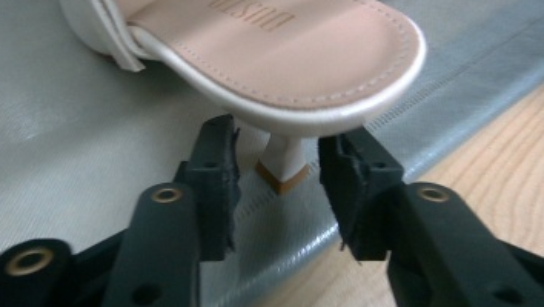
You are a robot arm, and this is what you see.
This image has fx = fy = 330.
checking depth order, the point at (88, 99) or the shelved sandal at pixel (269, 40) nearer the camera? the shelved sandal at pixel (269, 40)
checking depth order, the point at (527, 66) or the point at (369, 22) nearer the camera? the point at (369, 22)
checking depth order, the point at (444, 94) or the point at (386, 29) nearer the camera? the point at (386, 29)
checking depth order, the point at (189, 303) or the point at (320, 292) nearer the camera? the point at (189, 303)
Could you work out the distance between the point at (444, 94) and the shelved sandal at pixel (269, 40)? Answer in centimetres. Roughly is fine. approx. 11 centimeters
